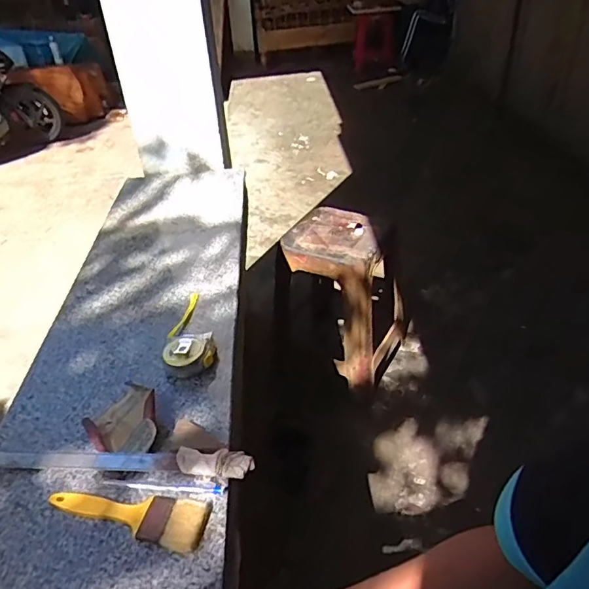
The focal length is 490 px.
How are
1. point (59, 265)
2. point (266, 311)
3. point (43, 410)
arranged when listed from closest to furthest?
point (43, 410), point (266, 311), point (59, 265)

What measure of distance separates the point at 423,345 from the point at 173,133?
987 mm

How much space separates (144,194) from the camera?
115.0 cm

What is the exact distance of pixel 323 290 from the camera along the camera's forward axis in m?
1.59

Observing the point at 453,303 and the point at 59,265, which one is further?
the point at 59,265

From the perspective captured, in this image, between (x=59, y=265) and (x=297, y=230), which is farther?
(x=59, y=265)

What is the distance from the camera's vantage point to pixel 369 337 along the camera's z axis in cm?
134.1

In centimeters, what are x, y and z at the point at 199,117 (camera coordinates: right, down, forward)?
(-22.9, -42.9, 119.7)

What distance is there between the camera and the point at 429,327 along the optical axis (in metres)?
1.68

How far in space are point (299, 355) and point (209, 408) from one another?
0.75 metres

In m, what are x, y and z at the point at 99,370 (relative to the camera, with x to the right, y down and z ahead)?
(-0.277, 0.109, 0.704)

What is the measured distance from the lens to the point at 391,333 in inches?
57.90

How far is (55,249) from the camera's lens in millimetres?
2426

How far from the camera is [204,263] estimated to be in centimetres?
90.5

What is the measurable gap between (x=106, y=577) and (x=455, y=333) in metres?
1.42

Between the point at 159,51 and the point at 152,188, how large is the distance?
30.9 centimetres

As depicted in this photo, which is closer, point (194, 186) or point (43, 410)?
point (43, 410)

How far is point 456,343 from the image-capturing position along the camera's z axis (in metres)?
1.68

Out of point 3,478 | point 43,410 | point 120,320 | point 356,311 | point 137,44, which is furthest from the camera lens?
point 356,311

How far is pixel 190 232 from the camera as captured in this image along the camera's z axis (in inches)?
39.97

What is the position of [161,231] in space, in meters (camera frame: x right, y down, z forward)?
(-0.274, -0.130, 1.017)

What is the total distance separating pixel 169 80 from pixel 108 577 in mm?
1027

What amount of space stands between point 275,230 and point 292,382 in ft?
3.41
